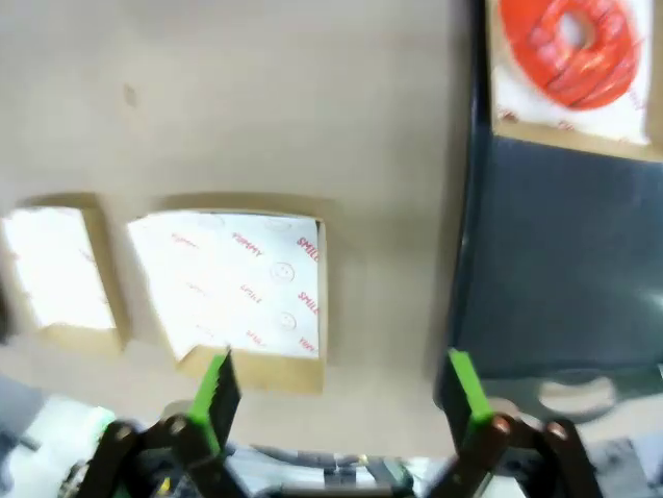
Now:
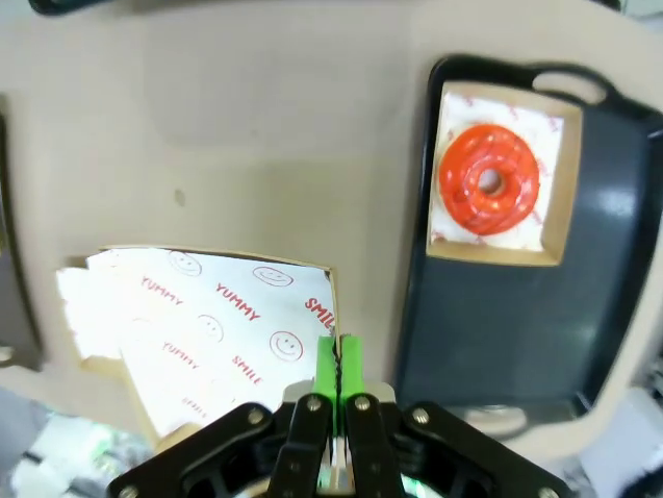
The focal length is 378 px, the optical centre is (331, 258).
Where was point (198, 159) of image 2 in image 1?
[147, 37]
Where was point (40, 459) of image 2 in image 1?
[35, 447]
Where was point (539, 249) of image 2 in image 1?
[643, 143]
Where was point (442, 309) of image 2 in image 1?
[514, 234]
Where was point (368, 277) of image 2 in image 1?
[402, 184]
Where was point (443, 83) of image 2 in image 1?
out of view
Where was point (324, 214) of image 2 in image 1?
[327, 87]
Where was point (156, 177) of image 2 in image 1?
[98, 73]
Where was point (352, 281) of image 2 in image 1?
[376, 191]
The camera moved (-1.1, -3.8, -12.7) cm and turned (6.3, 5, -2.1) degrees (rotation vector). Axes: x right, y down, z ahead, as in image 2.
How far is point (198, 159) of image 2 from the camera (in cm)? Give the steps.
Same point in image 1: (147, 37)
Lens distortion: too large to triangulate
Depth by eye ~ 33.5 cm
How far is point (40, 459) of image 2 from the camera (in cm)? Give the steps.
Same point in image 1: (35, 447)
Lens distortion: too large to triangulate
Depth by eye ~ 50.8 cm
